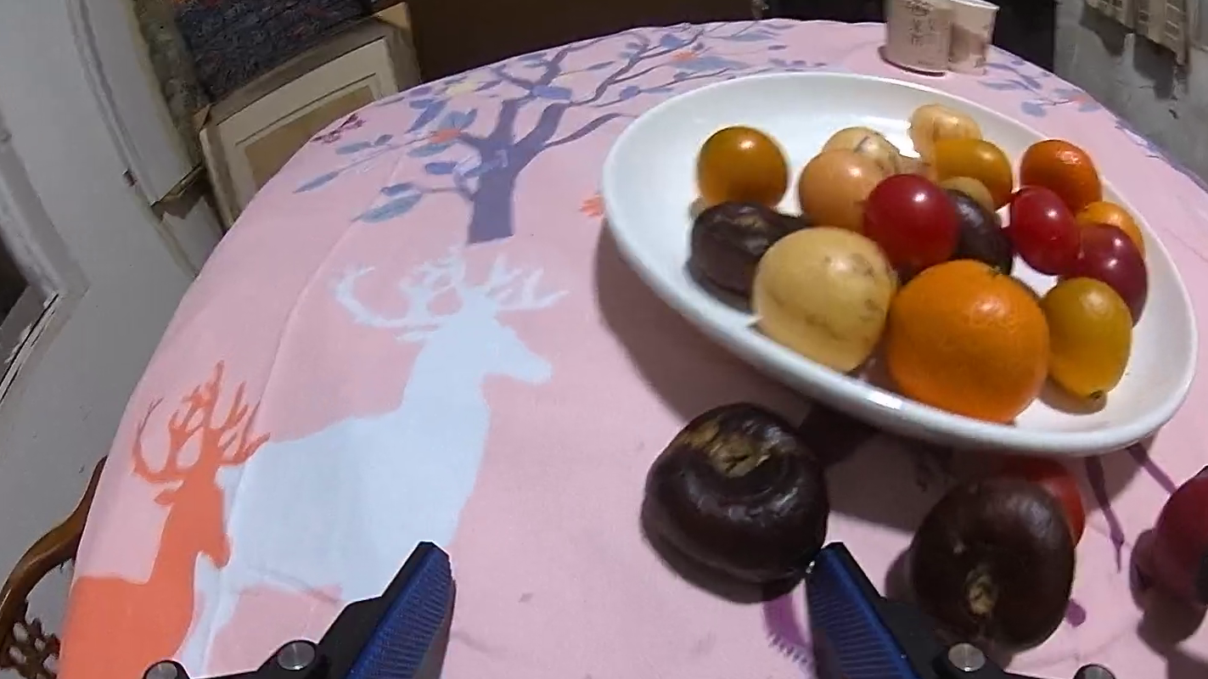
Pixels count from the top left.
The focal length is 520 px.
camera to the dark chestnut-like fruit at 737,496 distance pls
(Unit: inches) 4.4 inches.
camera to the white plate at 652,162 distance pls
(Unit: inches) 7.9 inches.
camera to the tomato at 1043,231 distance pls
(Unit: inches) 4.9 inches.
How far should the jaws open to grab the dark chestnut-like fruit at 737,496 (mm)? 42 millimetres.
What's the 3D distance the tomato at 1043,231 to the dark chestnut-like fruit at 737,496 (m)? 0.140 metres.
